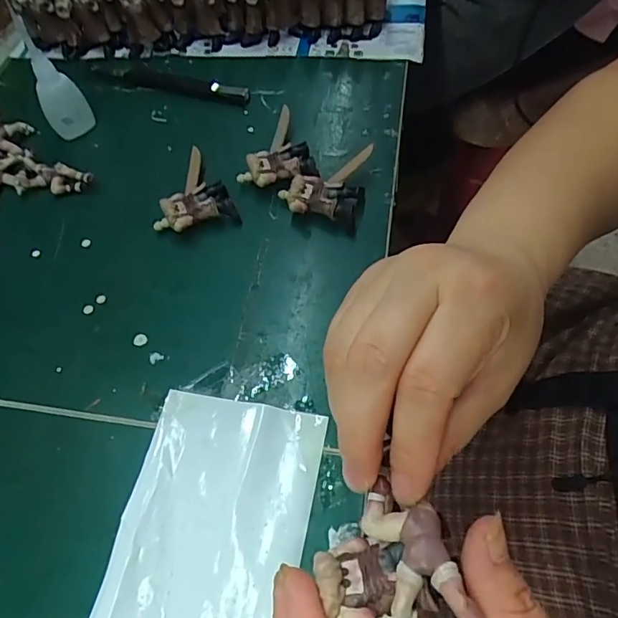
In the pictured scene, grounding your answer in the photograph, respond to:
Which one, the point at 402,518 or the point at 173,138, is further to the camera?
the point at 173,138

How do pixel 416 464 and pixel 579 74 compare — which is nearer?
pixel 416 464

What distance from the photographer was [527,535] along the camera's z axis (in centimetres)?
30.3

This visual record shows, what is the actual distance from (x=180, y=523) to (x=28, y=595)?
0.083 meters

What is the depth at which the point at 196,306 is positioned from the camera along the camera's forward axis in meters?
0.339

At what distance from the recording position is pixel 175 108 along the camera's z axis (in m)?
0.446

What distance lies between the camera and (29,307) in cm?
34.9

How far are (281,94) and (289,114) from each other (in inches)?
1.93

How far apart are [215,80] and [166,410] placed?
0.993ft

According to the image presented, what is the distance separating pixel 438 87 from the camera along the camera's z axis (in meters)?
0.737

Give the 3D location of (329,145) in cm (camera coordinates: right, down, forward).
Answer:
(1.7, -13.3, 40.4)

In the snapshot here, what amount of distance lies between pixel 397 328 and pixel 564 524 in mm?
209

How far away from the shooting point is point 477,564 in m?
0.156

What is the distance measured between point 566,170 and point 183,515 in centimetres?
30.8

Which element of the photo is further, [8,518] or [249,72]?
[249,72]

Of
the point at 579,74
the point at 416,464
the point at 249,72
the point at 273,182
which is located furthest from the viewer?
the point at 579,74

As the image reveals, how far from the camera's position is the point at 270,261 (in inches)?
13.86

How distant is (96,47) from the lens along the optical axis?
493 mm

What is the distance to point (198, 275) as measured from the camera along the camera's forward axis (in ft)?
1.155

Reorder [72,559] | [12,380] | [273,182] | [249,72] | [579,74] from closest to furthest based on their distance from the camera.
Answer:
[72,559], [12,380], [273,182], [249,72], [579,74]

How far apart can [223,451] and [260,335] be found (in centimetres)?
7.7

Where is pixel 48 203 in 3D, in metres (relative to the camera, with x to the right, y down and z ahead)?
(-0.207, -0.084, 0.396)

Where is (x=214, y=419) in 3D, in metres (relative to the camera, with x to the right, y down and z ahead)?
(-0.057, 0.066, 0.296)
